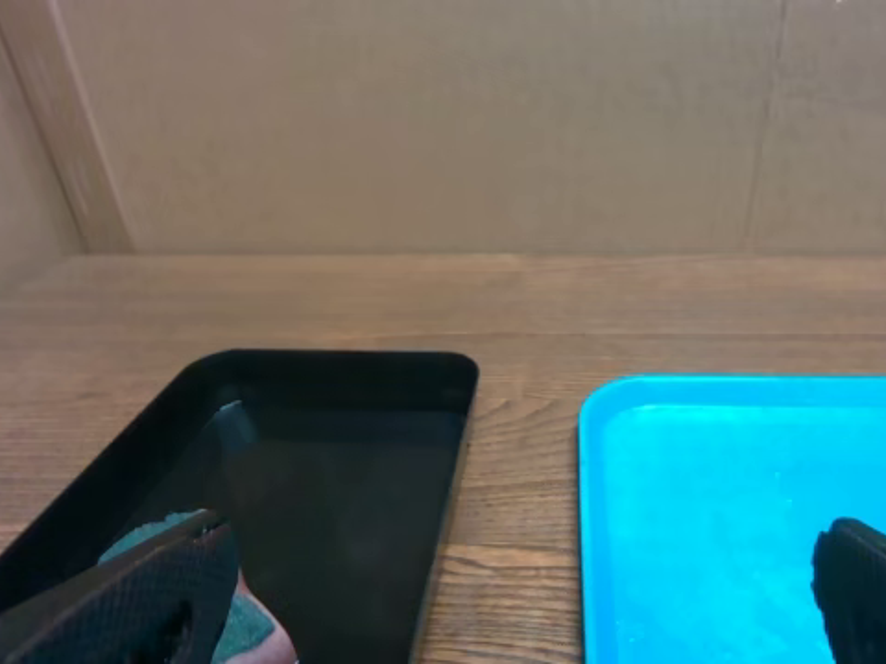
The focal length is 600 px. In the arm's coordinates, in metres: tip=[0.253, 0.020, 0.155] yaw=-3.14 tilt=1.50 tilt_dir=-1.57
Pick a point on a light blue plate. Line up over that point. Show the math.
Light blue plate: at (730, 460)
Spot straight below the gripper: below the picture
Offset right in the picture ≈ 0.113 m
Offset up in the picture ≈ 0.199 m
Picture right, in the arm's axes = (cos(yaw), sin(yaw)) = (cos(-3.14), sin(-3.14)) = (-1.000, -0.002)
Picture up, in the arm's axes = (-sin(yaw), cos(yaw)) = (0.002, -1.000)
Move = offset right · picture right + offset up · picture up = 0.113 · (-1.000, -0.002) + 0.199 · (0.002, -1.000) = (-0.113, -0.199) m
Target = tip + move = (0.253, 0.020) + (-0.113, -0.199) = (0.140, -0.179) m
Distance to move = √((-0.113)² + (-0.199)²) = 0.229 m
Lined up before moving (within 0.02 m)? 0.229 ≥ 0.02, so no
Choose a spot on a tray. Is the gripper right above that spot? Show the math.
Tray: at (298, 439)
Spot straight below the gripper: below the picture
Offset right in the picture ≈ -0.146 m
Offset up in the picture ≈ 0.221 m
Picture right, in the arm's axes = (cos(yaw), sin(yaw)) = (cos(-3.14), sin(-3.14)) = (-1.000, -0.002)
Picture up, in the arm's axes = (-sin(yaw), cos(yaw)) = (0.002, -1.000)
Move = offset right · picture right + offset up · picture up = -0.146 · (-1.000, -0.002) + 0.221 · (0.002, -1.000) = (0.146, -0.221) m
Target = tip + move = (0.253, 0.020) + (0.146, -0.221) = (0.399, -0.201) m
Distance to move = √(0.146² + (-0.221)²) = 0.265 m
Lined up (within 0.02 m)? 0.265 ≥ 0.02, so no
